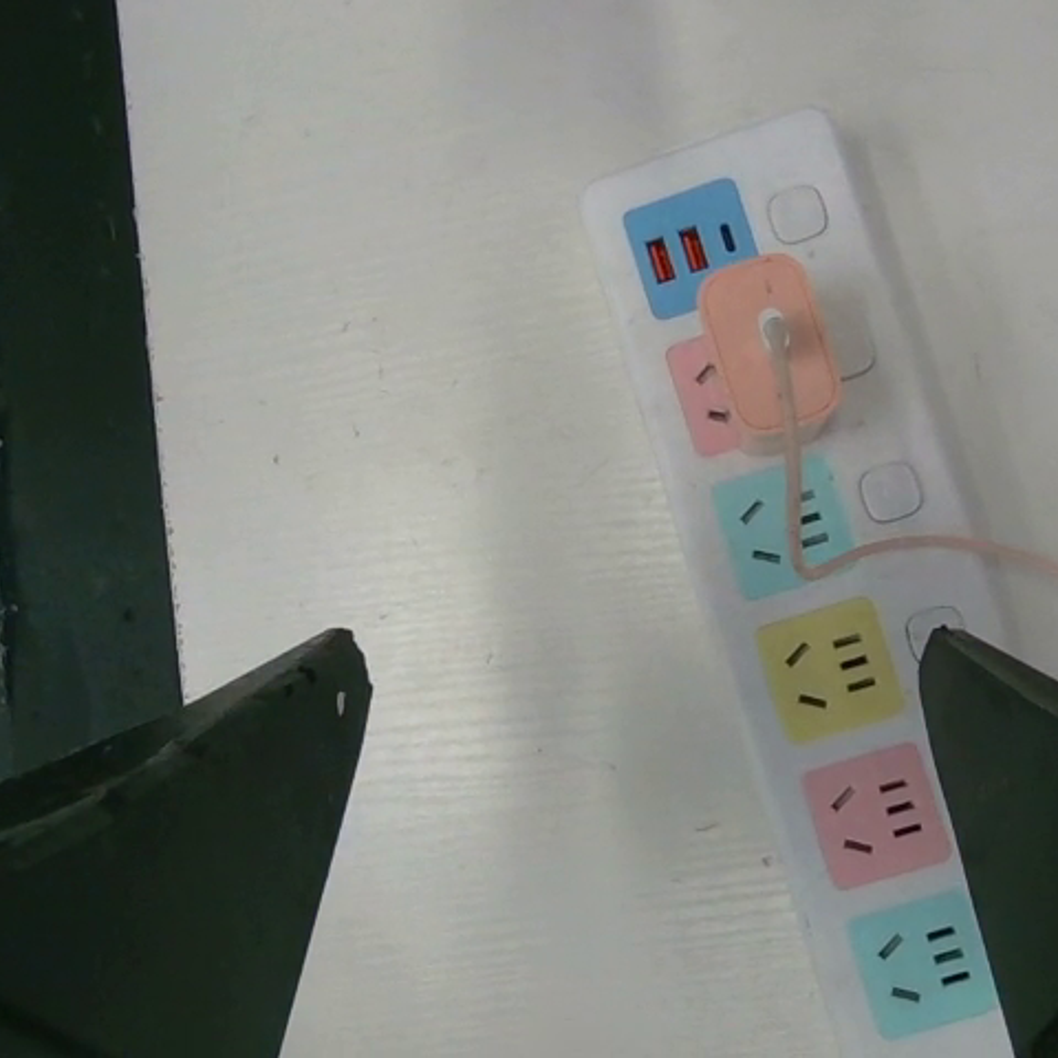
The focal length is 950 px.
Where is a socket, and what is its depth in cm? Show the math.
Location: (825, 651)
Edge pixels: (811, 610), (847, 731)
Span in pixels = √((847 − 811)² + (731 − 610)²) = 126 px
Physical span ≈ 3.4 cm
Depth = focal length × physical span ÷ span in pixels = 950 × 3.4 ÷ 126 = 25.6 cm
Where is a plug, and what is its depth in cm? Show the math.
Location: (759, 309)
Edge pixels: (718, 369), (826, 337)
Span in pixels = √((826 − 718)² + (369 − 337)²) = 113 px
Physical span ≈ 2.6 cm
Depth = focal length × physical span ÷ span in pixels = 950 × 2.6 ÷ 113 = 21.9 cm
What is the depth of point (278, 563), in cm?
30.7
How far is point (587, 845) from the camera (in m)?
0.29
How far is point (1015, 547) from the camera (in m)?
0.27
